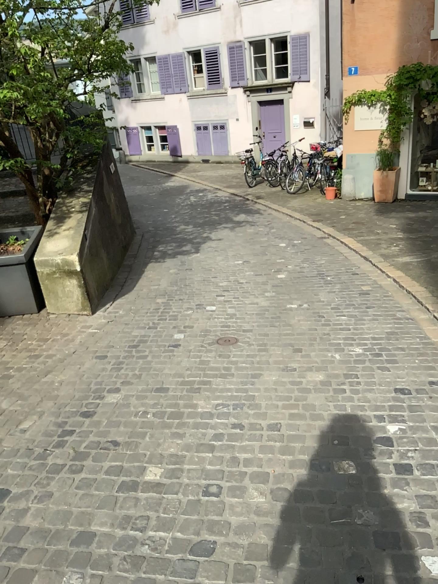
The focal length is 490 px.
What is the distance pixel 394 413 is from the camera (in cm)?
268

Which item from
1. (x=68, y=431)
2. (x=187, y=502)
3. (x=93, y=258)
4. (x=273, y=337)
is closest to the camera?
(x=187, y=502)

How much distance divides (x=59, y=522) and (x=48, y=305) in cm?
275

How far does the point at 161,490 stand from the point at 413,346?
2162 millimetres

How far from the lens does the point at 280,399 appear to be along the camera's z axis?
2.92 meters

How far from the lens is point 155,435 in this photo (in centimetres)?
265

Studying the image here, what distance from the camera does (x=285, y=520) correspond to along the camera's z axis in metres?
2.00

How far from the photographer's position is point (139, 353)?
3693 mm

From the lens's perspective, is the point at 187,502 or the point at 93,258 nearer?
the point at 187,502

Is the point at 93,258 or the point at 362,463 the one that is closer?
the point at 362,463

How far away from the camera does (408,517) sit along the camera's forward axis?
1.97m

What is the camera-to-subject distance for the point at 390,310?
4301 millimetres

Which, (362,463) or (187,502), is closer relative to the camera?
(187,502)

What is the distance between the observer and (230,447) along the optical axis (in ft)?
8.22

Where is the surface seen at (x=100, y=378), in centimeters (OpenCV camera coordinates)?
(-80, 64, 334)

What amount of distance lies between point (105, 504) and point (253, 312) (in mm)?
2480

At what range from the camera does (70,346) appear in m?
3.88

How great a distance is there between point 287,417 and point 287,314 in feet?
5.43

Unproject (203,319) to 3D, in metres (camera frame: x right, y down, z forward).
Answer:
(-0.13, 0.30, 4.30)

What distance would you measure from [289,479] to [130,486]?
741mm

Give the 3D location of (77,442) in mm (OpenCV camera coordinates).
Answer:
(-758, 847, 2637)

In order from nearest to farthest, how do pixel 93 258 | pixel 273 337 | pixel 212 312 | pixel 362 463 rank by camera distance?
pixel 362 463 → pixel 273 337 → pixel 212 312 → pixel 93 258

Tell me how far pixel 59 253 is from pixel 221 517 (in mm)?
3084
